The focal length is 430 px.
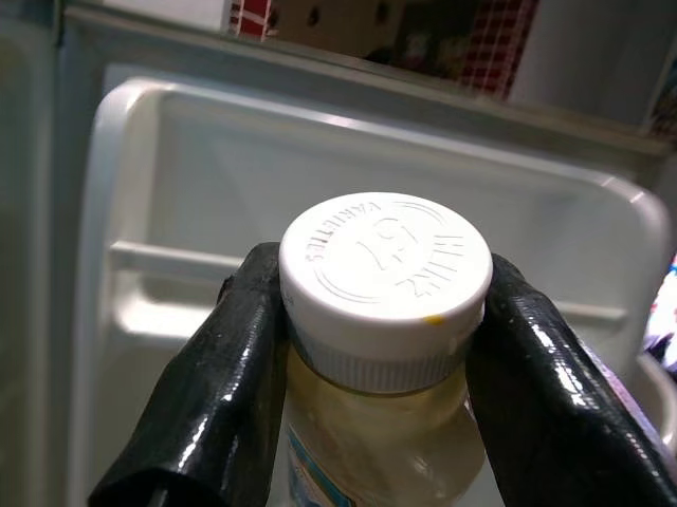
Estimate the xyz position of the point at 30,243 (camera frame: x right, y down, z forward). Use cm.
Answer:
(-21.0, -0.4, 28.7)

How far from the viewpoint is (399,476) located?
3.28 inches

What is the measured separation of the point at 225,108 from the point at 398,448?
23.0cm

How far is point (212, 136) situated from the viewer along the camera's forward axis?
25.9 centimetres

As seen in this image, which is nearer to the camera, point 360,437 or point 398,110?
point 360,437

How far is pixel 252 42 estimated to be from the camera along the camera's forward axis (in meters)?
0.269

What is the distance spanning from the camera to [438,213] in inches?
3.31

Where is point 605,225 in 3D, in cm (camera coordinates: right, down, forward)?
(19.7, -1.8, 30.5)

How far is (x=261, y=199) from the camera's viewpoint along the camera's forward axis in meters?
0.278

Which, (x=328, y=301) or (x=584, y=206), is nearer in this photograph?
(x=328, y=301)

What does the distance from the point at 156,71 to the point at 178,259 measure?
125 millimetres

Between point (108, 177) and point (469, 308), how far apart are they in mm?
198

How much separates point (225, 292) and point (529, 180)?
0.288 metres

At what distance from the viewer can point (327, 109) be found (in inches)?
11.56

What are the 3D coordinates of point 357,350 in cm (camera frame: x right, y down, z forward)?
(0.3, 1.6, 6.5)

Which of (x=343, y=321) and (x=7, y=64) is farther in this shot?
(x=7, y=64)

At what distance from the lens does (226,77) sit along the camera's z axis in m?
0.271

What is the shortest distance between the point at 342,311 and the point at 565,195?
0.305 metres

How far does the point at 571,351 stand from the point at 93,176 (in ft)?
0.678

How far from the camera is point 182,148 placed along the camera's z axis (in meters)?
0.254

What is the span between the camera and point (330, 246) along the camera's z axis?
0.075 meters
